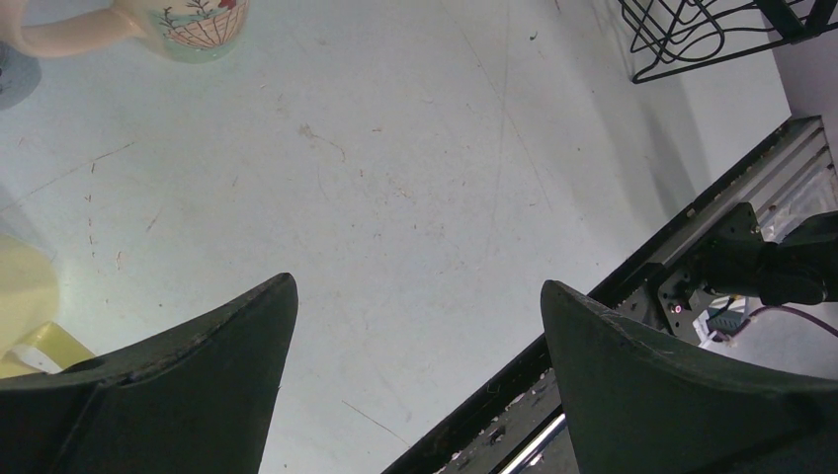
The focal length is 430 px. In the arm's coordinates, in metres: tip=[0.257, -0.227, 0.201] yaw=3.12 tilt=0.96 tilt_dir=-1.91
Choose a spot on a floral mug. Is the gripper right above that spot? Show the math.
Floral mug: pixel (187, 29)
Spot straight below the gripper: (318, 264)
Offset right in the image ~ -0.083 m
Offset up in the image ~ 0.133 m
Image right, in the arm's axes = (cos(yaw), sin(yaw)) = (cos(3.12), sin(3.12)) = (-1.000, 0.022)
Image up, in the arm's axes = (-sin(yaw), cos(yaw)) = (-0.022, -1.000)
Move = offset right * image right + offset up * image up = -0.083 * (-1.000, 0.022) + 0.133 * (-0.022, -1.000) = (0.080, -0.135) m
Target = tip + move = (0.257, -0.227) + (0.080, -0.135) = (0.337, -0.362) m
Distance to move = sqrt(0.080**2 + (-0.135)**2) = 0.157 m
Lined up (within 0.02 m)? 0.157 >= 0.02, so no
